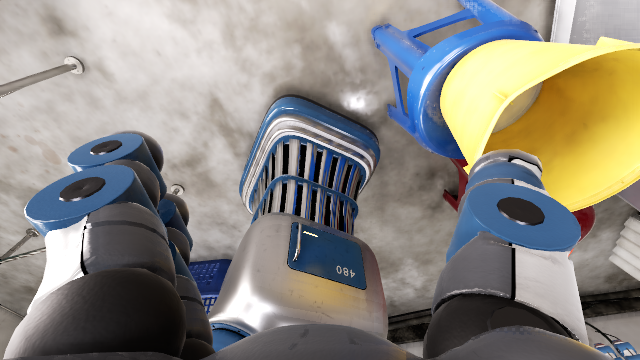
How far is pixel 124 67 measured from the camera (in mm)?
981

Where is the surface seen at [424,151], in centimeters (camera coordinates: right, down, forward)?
(45.7, -12.5, 118.3)

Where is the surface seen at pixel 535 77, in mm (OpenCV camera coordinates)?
(275, -131, 345)

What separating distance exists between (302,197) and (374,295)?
1.051ft

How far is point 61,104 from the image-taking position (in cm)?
106.5

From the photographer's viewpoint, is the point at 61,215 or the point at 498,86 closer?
the point at 61,215

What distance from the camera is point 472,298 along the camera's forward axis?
0.057 meters

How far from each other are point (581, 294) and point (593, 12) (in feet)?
6.427

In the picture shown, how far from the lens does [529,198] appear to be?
7.7 cm

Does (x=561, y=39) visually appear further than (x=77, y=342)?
Yes

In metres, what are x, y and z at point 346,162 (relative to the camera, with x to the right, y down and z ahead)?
(0.091, -0.060, 0.934)

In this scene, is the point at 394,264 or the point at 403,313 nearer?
the point at 394,264

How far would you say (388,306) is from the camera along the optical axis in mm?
1941

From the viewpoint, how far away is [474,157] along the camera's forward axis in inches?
16.36

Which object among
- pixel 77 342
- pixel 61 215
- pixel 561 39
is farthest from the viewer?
pixel 561 39

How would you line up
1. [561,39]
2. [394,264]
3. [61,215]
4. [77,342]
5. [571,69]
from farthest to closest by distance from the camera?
[394,264]
[561,39]
[571,69]
[61,215]
[77,342]

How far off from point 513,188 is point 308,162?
0.789 m

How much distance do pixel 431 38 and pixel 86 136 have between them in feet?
4.660

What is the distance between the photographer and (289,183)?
791mm

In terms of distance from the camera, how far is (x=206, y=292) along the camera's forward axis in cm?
139.0

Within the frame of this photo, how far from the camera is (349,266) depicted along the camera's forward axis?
599 millimetres

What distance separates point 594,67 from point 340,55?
0.681m

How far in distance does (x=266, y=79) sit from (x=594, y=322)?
2513 millimetres
